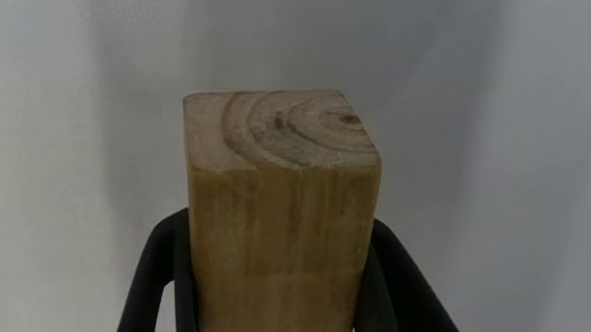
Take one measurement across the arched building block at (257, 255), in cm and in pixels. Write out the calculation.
Actual size ≈ 2.8 cm
Edges: (192, 259), (368, 249)
Size in pixels = √((368 - 192)² + (259 - 249)²) = 176 px
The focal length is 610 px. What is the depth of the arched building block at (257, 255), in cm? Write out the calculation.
Distance from the camera = focal length · actual size / size in pixels = 610 · 2.8 / 176 = 9.7 cm
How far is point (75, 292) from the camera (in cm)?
15.8
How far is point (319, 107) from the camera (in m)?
0.104
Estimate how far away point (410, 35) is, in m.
0.123
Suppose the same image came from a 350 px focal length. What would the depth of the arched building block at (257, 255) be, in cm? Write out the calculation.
Distance from the camera = focal length · actual size / size in pixels = 350 · 2.8 / 176 = 5.6 cm
